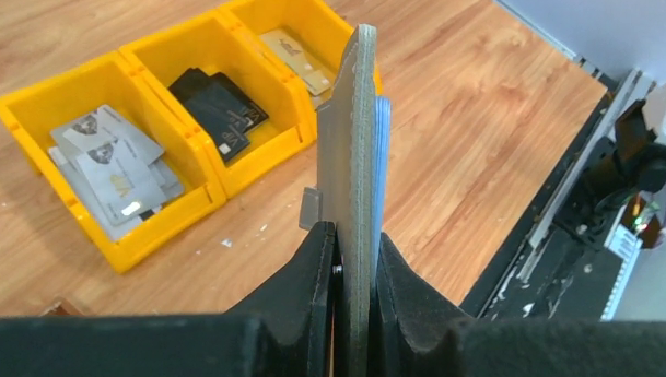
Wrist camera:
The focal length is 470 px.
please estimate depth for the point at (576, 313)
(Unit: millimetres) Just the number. 536
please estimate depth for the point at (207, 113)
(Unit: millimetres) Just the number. 534
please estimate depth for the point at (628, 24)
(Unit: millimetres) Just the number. 765
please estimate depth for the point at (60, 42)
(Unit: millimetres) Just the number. 557
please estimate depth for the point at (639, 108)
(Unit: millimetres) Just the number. 528
